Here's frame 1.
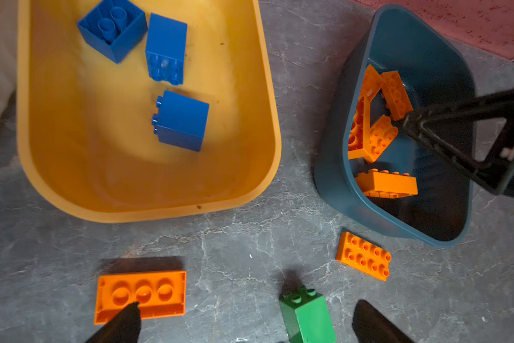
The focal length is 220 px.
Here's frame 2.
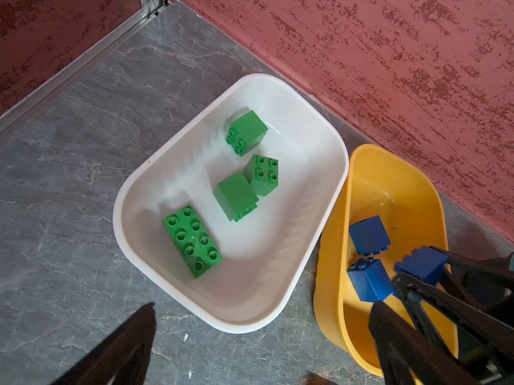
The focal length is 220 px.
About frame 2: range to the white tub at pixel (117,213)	163 millimetres.
